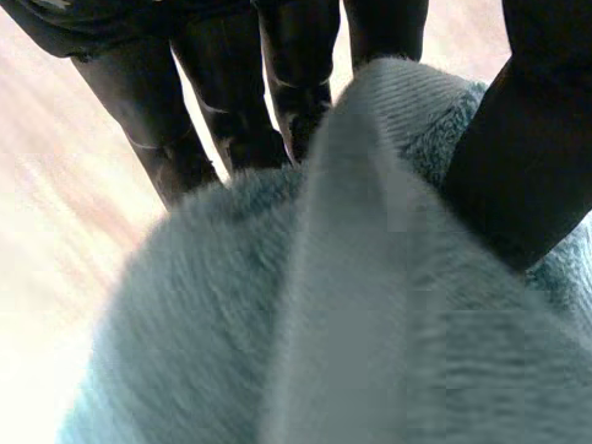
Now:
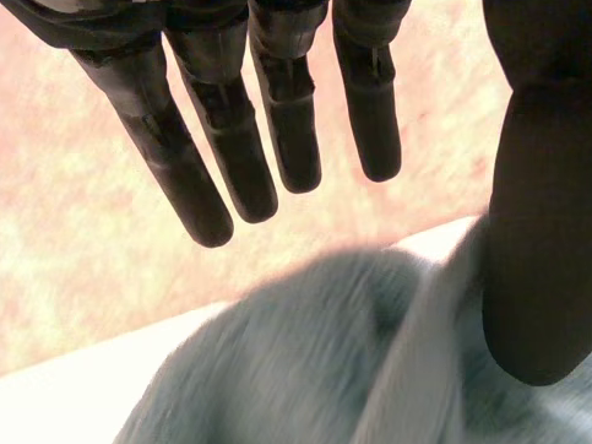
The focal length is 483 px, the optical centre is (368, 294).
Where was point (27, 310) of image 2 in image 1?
out of view
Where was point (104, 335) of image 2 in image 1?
out of view
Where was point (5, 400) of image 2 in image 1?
out of view
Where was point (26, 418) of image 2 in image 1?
out of view
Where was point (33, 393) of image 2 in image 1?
out of view
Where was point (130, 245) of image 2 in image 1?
out of view
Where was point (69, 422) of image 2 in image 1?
out of view
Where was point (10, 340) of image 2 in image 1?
out of view
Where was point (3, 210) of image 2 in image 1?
out of view
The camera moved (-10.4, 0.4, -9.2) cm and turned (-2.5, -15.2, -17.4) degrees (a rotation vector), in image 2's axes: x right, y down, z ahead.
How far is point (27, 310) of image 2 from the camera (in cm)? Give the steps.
In image 1: out of view, so can't triangulate
Depth by eye ≈ 59.3 cm
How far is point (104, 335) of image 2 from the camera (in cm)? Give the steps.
In image 1: out of view, so can't triangulate
Depth by eye ≈ 63.1 cm
